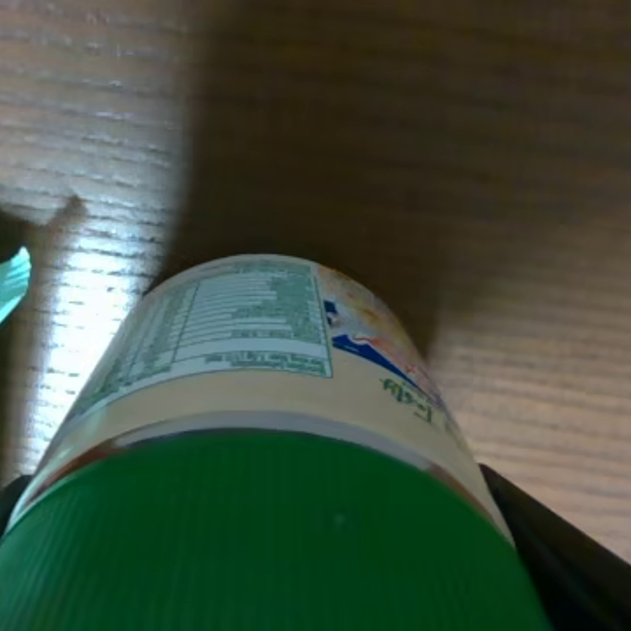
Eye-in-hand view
> how much distance between gripper fingers and the ribbed green lid
In m, please.
It measures 0.043 metres.
